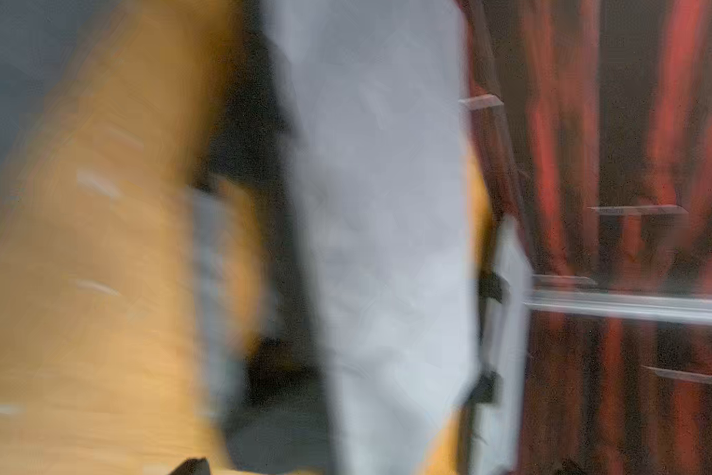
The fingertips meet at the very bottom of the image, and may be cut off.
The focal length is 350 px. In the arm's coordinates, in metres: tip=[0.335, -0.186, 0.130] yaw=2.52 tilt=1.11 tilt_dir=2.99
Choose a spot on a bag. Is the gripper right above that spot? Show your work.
Bag: at (383, 234)
Going straight down, the gripper lands at: (133, 392)
Error right in the picture ≈ 0.134 m
Error up in the picture ≈ 0.067 m
Picture right, in the arm's axes = (cos(yaw), sin(yaw)) = (cos(2.52), sin(2.52)) = (-0.813, 0.582)
Picture up, in the arm's axes = (-sin(yaw), cos(yaw)) = (-0.582, -0.813)
Move = error right × picture right + error up × picture up = 0.134 × (-0.813, 0.582) + 0.067 × (-0.582, -0.813) = (-0.148, 0.024) m
Target = tip + move = (0.335, -0.186) + (-0.148, 0.024) = (0.187, -0.162) m
Distance to move = √((-0.148)² + 0.024²) = 0.150 m
Lined up (within 0.02 m)? 0.150 ≥ 0.02, so no
